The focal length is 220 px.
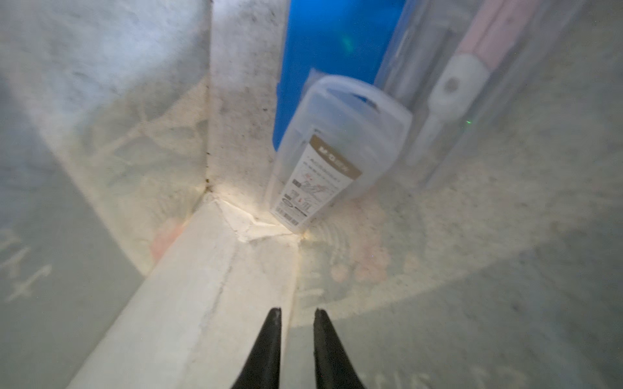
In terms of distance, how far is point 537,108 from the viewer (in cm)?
8.1

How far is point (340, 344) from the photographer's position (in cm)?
7.3

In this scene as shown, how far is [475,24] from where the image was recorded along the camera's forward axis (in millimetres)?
82

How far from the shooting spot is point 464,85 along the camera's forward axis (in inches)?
3.59

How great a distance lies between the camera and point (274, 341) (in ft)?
0.24

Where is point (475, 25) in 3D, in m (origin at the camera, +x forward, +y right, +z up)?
(0.082, 0.065, 0.059)

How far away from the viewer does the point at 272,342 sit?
72mm

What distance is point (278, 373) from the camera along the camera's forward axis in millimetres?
81

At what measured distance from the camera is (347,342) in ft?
0.60

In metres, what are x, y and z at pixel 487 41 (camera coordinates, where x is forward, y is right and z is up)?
(0.082, 0.069, 0.054)

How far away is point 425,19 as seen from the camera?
90 millimetres
